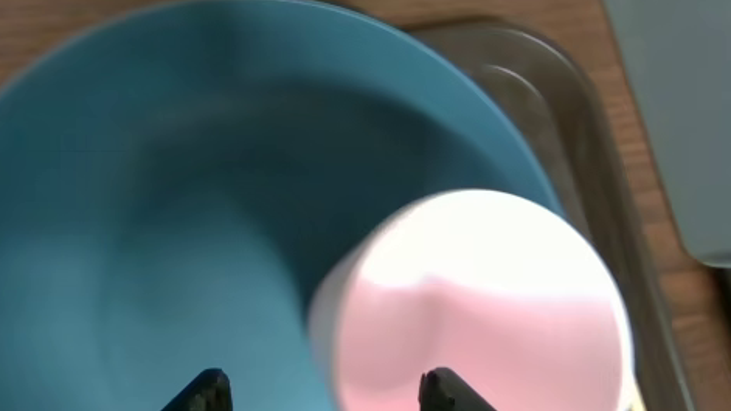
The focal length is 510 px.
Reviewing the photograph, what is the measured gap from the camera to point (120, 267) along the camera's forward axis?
0.574 ft

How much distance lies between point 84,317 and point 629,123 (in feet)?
0.83

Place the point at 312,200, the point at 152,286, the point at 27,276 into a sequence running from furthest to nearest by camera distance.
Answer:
the point at 312,200, the point at 152,286, the point at 27,276

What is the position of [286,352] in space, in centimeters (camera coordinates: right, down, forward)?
(-3.0, 5.6, 18.8)

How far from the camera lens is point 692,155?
23.4 centimetres

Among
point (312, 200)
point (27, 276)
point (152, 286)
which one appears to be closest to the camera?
point (27, 276)

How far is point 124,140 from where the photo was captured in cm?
16.8

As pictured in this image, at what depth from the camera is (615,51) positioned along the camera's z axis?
25.8cm

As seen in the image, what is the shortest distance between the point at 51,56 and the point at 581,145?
20.8 cm

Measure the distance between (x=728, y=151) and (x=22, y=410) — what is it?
28.1 cm

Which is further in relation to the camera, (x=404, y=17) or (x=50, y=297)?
(x=404, y=17)

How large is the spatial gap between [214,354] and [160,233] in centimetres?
4.9

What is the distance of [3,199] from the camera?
0.467 feet

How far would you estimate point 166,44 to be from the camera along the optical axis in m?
0.16

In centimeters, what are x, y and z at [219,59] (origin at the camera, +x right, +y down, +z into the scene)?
(-4.9, -4.9, 16.7)

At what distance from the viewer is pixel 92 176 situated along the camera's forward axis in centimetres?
16.5

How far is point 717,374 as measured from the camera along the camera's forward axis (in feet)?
0.80

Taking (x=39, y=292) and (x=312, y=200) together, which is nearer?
(x=39, y=292)

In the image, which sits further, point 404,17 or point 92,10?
point 404,17

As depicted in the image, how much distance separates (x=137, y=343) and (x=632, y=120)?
0.24 meters

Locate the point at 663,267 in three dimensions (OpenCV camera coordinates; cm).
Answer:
(13.9, 2.9, 24.5)

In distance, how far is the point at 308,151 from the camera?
19.6 centimetres

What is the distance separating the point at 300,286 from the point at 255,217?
0.03 meters
